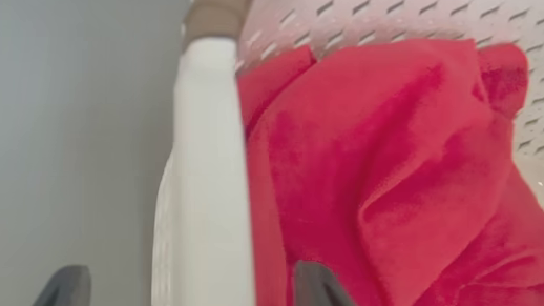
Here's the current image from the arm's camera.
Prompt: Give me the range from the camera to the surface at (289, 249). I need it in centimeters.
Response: 16.4 centimeters

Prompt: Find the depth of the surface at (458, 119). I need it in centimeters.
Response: 18.0 centimeters

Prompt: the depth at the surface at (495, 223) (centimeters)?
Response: 18.3 centimeters

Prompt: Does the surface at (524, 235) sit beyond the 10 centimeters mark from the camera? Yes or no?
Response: Yes

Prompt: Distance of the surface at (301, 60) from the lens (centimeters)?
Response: 17.1 centimeters

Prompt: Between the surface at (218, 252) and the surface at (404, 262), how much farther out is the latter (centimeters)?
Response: 9.2 centimeters

